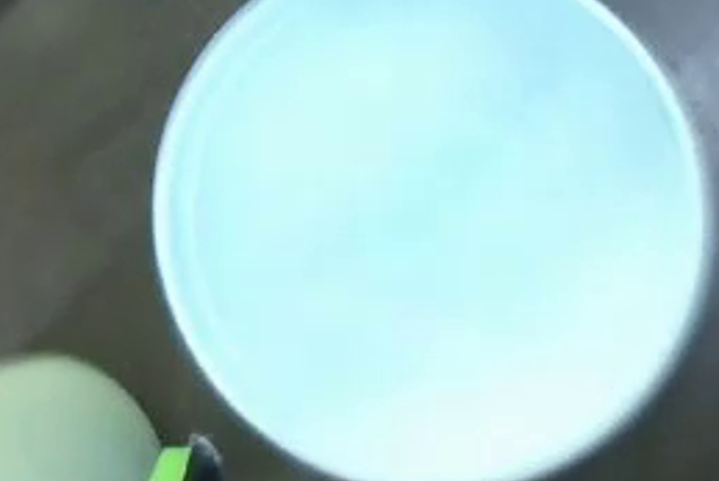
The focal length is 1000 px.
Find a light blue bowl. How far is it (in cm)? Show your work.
Position in the image: (431, 215)
Opposite edges: (154, 218), (709, 218)
Size in pixels = 709 − 154 = 555 px
Physical size ≈ 11.3 cm
Depth = focal length × physical size / size in pixels = 1000 × 11.3 / 555 = 20.4 cm
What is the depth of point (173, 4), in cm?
26.2
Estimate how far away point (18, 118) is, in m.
0.27
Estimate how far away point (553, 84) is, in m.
0.20
